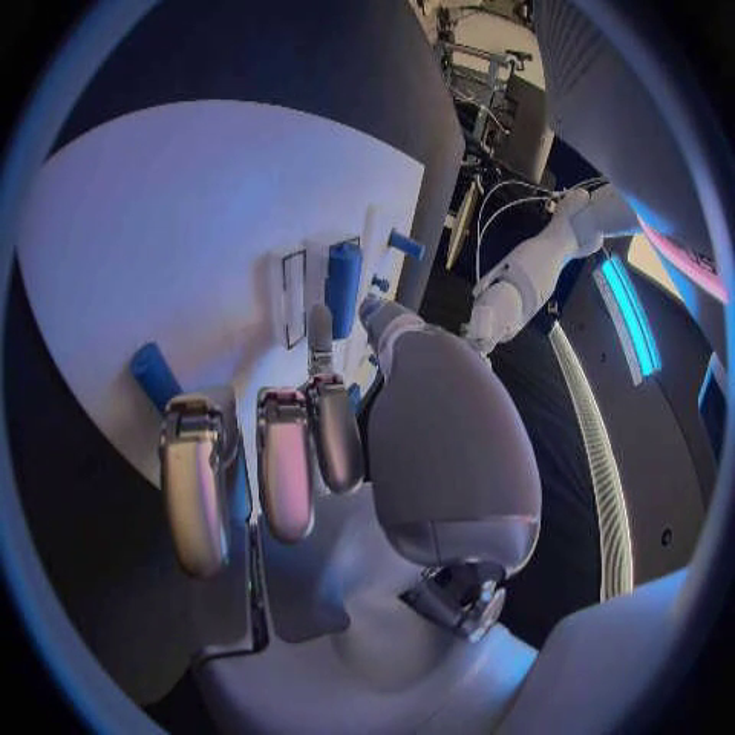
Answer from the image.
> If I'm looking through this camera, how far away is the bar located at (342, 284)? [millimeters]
approx. 141 millimeters
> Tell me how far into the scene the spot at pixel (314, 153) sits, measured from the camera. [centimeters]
approx. 9.9 centimeters
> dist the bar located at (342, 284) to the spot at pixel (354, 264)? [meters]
approx. 0.014 meters
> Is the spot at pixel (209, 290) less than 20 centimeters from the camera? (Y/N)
Y
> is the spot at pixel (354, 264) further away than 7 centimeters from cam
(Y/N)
Y
